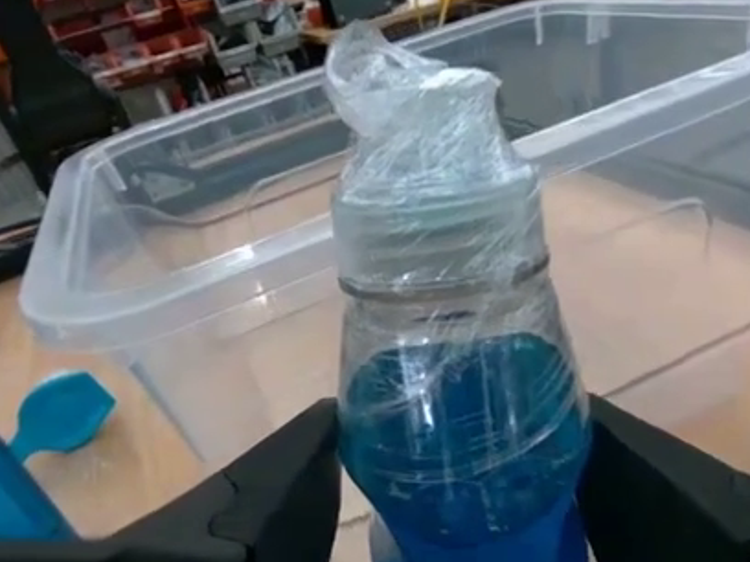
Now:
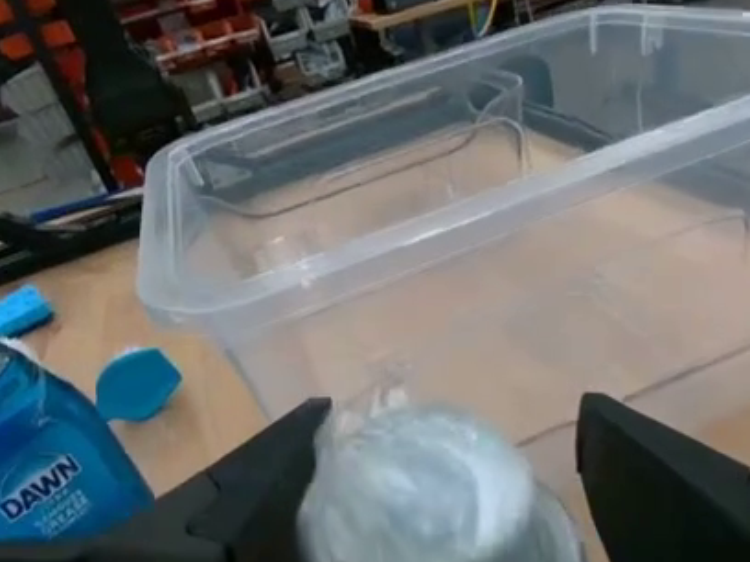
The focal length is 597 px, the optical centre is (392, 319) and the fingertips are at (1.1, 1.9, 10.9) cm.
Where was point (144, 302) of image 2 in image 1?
[27, 314]
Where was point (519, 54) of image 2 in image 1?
[464, 50]
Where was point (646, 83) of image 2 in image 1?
[592, 77]
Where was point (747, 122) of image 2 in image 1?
[698, 97]
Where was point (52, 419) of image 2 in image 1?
out of view
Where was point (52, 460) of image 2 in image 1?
out of view
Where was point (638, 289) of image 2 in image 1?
[593, 288]
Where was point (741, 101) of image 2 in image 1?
[691, 77]
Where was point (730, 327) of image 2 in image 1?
[694, 326]
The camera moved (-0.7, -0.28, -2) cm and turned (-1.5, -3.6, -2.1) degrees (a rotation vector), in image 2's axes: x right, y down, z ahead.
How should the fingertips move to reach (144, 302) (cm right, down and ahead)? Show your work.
Same point in image 1: (27, 314)
Lens distortion: small
Without the rotation = (27, 314) rotated by (1.5, 3.6, 2.1) degrees = (77, 287)
Disparity in x = 77 - 144 = -67 px
Pixels from centre = 77 - 392 = -315 px
Depth = (focal length · move right - pixels from centre · move ahead) / disparity = (597 · (-0.7) - (-315) · (-2)) / (-67) = (-417.9 - 630) / (-67) = -1047.9 / (-67) = 15.6 cm
Right of the camera = (x - centre x) · depth / focal length = (144 - 392) · 15.6 / 597 = -6.5 cm
Down from the camera = (y - centre y) · depth / focal length = (302 - 319) · 15.6 / 597 = -0.4 cm
Offset = (right, down, depth) - fingertips = (-6.5, -0.4, 15.6) - (1.1, 1.9, 10.9) = (-7.6, -2.3, 4.7) cm
If I closed now, would that point be between the fingertips? no
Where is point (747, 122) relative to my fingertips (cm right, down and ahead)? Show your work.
Same point in image 1: (698, 97)
Lens distortion: small
Without the rotation = (698, 97) rotated by (1.5, 3.6, 2.1) degrees = (759, 83)
Disparity in y = 83 - 122 = -39 px
Pixels from centre = 83 - 319 = -236 px
Depth = (focal length · move down - pixels from centre · move ahead) / disparity = (597 · (-0.28) - (-236) · (-2)) / (-39) = (-167.16 - 472) / (-39) = -639.16 / (-39) = 16.4 cm
Right of the camera ≈ 9.9 cm
Down from the camera ≈ -5.5 cm
Offset = (right, down, depth) - fingertips = (9.9, -5.5, 16.4) - (1.1, 1.9, 10.9) = (8.8, -7.4, 5.5) cm
If I closed now, would that point be between the fingertips? no
